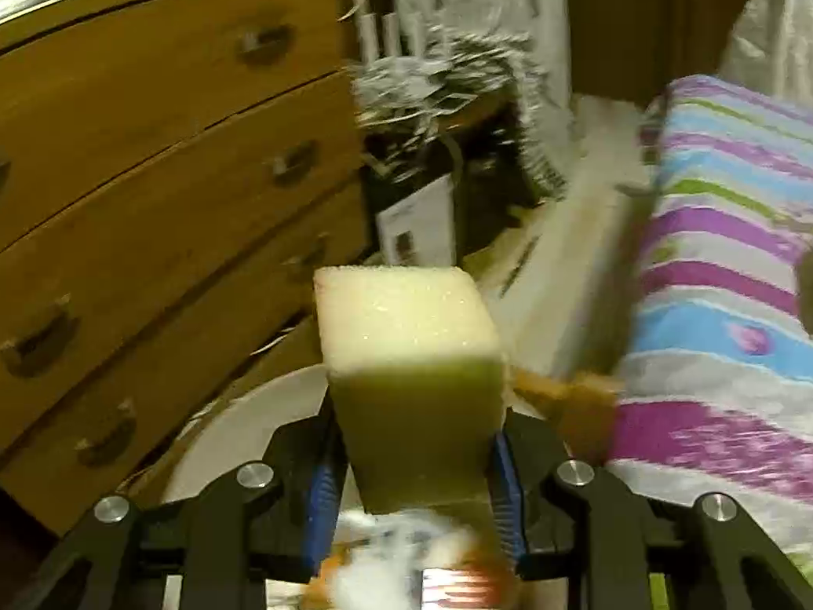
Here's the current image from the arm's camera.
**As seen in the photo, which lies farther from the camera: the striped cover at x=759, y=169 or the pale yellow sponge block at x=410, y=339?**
the striped cover

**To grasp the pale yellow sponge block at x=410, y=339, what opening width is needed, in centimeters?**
about 3.1cm

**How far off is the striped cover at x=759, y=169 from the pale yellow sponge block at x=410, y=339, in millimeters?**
about 796mm

